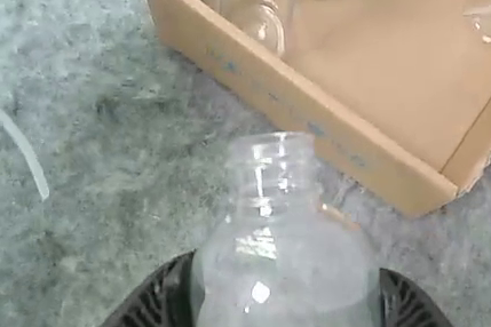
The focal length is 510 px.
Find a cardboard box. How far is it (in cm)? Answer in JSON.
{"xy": [410, 103], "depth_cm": 27.0}
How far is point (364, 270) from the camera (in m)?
0.119
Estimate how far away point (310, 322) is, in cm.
11.4
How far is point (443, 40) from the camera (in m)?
0.284
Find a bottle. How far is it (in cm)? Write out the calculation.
Location: (285, 297)
Endpoints: (191, 300), (380, 300)
Size in the image = 380 − 191 = 189 px
True size ≈ 4.4 cm
Depth = focal length × true size ÷ size in the image = 510 × 4.4 ÷ 189 = 11.9 cm
